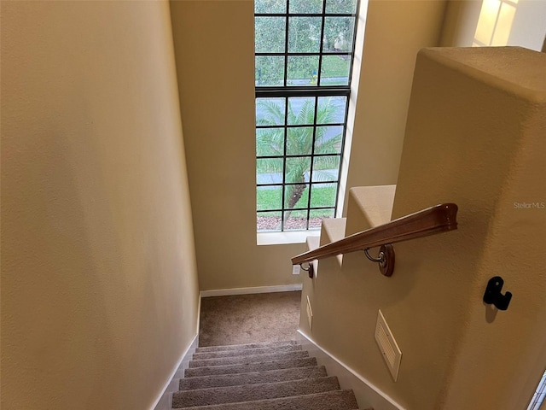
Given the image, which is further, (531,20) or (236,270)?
(236,270)

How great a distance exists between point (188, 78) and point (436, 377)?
3.16m

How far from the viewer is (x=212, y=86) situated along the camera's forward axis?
3.76m

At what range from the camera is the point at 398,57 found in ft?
12.5

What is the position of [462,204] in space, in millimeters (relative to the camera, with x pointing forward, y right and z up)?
(1042, 467, 1)

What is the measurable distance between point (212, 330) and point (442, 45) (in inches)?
141

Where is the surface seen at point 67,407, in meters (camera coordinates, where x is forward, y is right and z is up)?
(1.13, -0.55, -0.54)

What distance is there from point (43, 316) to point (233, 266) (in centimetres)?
389

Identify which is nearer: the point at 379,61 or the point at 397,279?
the point at 397,279

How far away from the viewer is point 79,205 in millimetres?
1198

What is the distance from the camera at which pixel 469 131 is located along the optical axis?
996 mm

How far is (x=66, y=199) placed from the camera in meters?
1.11

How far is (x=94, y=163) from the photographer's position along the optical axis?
1.33 meters

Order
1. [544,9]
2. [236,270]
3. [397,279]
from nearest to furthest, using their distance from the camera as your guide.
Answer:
[397,279], [544,9], [236,270]

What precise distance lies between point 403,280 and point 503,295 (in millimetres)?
391

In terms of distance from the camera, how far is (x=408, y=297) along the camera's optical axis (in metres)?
1.39

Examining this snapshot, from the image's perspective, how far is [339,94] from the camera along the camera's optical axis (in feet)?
13.6

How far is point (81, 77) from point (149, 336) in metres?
1.32

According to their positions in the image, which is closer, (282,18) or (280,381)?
(280,381)

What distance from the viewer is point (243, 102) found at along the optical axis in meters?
3.88

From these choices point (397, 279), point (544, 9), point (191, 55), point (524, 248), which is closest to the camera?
point (524, 248)

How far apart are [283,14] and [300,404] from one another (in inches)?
123

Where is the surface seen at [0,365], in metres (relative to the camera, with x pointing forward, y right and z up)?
(0.81, -0.52, -0.31)
